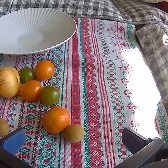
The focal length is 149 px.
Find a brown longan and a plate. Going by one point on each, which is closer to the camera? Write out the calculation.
Brown longan: pixel (73, 133), depth ≈ 18.5 cm
Plate: pixel (2, 46), depth ≈ 27.1 cm
Comparison: 18.5 < 27.1
Closer: brown longan
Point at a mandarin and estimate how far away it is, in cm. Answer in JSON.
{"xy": [55, 119], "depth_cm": 18.4}
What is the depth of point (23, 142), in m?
0.120
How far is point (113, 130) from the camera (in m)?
0.210
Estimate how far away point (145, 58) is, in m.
0.333
